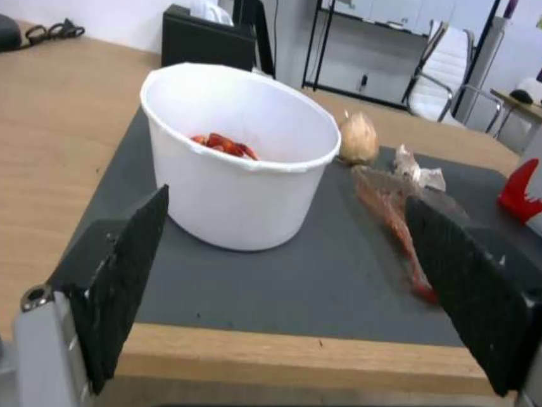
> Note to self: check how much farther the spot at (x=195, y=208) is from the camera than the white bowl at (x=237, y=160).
4.2cm
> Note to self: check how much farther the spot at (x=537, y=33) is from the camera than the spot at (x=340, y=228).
264.0cm
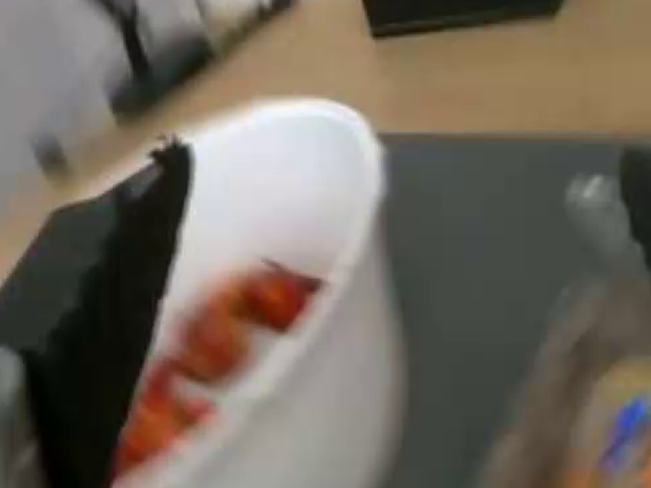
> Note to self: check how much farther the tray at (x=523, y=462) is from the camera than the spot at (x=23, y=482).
20.3cm
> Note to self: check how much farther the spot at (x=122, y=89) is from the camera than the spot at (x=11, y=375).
70.9cm
